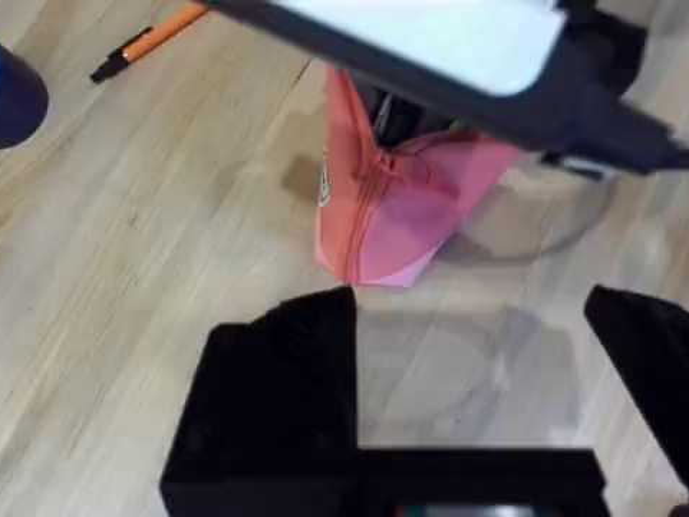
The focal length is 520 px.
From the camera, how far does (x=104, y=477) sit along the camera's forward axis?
372 mm

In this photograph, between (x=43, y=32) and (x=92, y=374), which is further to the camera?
(x=43, y=32)

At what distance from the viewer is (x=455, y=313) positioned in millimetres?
378

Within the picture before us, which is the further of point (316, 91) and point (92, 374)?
point (316, 91)

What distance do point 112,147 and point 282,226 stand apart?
0.153 meters

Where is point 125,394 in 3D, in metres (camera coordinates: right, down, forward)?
(-0.159, 0.099, 0.382)

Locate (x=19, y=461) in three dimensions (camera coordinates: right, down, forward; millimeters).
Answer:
(-234, 146, 378)

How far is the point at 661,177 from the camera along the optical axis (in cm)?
38.7

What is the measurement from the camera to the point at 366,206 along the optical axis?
0.302 meters

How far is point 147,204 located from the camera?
0.410 meters

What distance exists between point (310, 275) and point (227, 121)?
14.2 centimetres

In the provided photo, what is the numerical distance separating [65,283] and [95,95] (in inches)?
6.10

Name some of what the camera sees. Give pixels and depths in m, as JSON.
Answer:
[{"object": "orange pen", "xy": [151, 40], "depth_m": 0.429}, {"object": "bag", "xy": [392, 201], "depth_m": 0.309}]

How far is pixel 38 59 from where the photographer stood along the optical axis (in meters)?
0.441

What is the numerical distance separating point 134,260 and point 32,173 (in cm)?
11.5

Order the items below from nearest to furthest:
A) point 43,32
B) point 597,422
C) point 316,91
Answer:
point 597,422 < point 316,91 < point 43,32

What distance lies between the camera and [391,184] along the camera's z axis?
0.303 meters

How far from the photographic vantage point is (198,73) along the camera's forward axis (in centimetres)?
42.9
